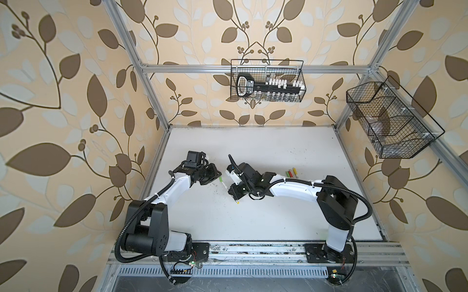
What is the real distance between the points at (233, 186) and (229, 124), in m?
0.597
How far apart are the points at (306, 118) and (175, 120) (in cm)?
90.6
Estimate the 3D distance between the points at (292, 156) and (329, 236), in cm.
54.9
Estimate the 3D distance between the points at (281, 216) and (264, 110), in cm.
65.6
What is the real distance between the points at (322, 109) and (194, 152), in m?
0.879
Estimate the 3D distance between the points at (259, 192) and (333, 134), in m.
0.821
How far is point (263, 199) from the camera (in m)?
0.711
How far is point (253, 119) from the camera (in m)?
1.245
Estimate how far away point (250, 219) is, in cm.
84.7
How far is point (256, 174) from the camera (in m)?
0.691
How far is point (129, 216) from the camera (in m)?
0.442
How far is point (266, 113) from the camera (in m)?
1.198
